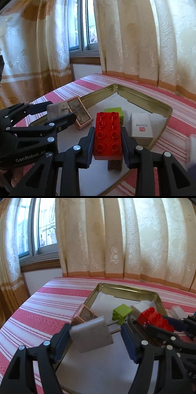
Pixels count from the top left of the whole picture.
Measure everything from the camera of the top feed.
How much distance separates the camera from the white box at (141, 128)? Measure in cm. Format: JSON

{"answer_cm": 15.9}

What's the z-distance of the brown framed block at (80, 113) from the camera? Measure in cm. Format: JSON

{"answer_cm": 21.1}

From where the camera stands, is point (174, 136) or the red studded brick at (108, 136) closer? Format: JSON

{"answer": "red studded brick at (108, 136)"}

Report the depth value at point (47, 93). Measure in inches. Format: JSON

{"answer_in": 16.7}

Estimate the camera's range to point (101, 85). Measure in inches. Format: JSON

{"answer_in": 17.4}

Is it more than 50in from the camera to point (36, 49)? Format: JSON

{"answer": false}

